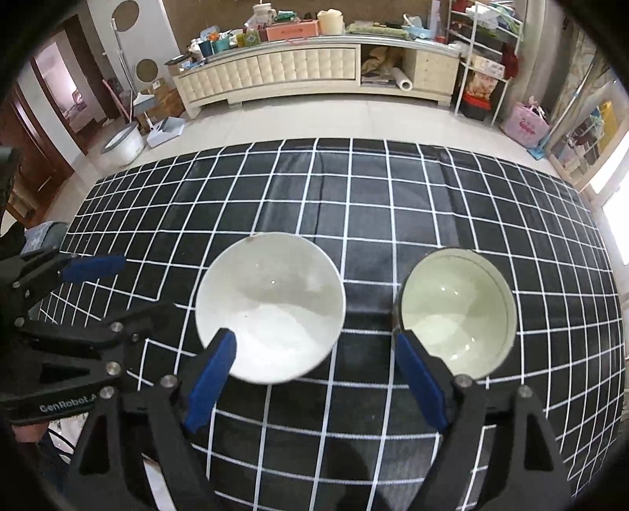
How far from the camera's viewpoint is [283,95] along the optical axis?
4.053 feet

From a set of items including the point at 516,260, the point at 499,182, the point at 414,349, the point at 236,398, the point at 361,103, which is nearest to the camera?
the point at 414,349

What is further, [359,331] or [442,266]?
[359,331]

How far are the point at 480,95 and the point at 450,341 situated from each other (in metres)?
1.58

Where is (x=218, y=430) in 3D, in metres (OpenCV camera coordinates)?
(-0.089, 0.150, 0.170)

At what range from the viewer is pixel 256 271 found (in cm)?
19.7

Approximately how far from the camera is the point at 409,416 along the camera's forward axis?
0.16 meters

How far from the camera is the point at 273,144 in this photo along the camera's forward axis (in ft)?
1.07

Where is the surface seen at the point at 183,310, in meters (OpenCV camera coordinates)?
(-0.140, 0.046, 0.224)

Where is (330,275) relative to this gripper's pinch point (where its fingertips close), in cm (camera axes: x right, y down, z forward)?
(0.9, -3.0, 4.1)

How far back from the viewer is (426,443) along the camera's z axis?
0.15 metres

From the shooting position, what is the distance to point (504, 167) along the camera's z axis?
28.1cm

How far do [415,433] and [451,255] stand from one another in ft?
0.51

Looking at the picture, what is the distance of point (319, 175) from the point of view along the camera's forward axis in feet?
0.94

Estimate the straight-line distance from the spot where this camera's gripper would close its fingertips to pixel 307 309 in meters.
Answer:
0.08

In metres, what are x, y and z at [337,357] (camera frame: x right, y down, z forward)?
(0.019, 0.078, 0.194)

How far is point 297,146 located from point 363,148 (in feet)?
0.31

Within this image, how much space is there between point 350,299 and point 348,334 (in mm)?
33

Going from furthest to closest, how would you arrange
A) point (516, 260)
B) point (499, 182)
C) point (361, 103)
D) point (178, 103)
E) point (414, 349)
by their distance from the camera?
point (178, 103), point (361, 103), point (499, 182), point (516, 260), point (414, 349)

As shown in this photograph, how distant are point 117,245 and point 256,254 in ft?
0.90

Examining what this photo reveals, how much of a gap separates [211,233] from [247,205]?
56mm

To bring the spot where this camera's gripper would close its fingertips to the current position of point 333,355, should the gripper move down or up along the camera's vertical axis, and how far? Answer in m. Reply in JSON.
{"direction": "down", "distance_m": 0.039}

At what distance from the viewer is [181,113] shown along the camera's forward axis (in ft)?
4.40

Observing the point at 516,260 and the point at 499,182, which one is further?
the point at 499,182

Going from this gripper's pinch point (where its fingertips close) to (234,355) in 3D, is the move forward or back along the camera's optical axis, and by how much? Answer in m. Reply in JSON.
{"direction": "back", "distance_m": 0.022}

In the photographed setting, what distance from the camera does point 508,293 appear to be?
0.484 feet

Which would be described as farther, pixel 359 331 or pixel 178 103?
pixel 178 103
